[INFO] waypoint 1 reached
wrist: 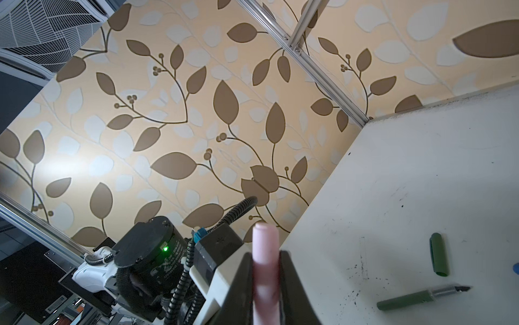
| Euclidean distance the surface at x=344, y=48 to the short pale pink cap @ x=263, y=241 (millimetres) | 666 |
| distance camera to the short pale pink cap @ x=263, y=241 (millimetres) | 88 |
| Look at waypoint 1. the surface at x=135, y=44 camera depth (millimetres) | 643 |
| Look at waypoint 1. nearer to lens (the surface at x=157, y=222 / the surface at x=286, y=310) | surface at x=286, y=310 |
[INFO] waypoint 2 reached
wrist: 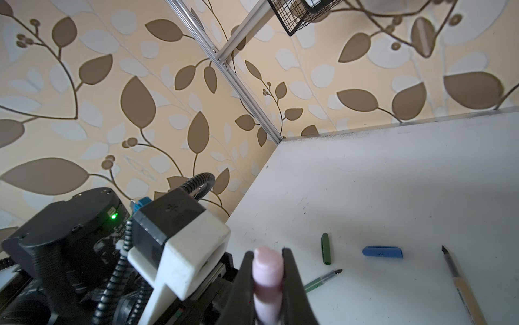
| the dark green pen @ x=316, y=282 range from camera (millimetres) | 339 |
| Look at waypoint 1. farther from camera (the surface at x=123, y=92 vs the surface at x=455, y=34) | surface at x=123, y=92 |
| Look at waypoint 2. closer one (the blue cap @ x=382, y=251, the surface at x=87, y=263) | surface at x=87, y=263 |
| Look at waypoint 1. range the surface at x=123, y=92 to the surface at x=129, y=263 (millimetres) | 670 |
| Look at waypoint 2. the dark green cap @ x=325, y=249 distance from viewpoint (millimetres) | 369 |
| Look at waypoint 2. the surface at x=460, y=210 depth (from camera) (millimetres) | 284 |
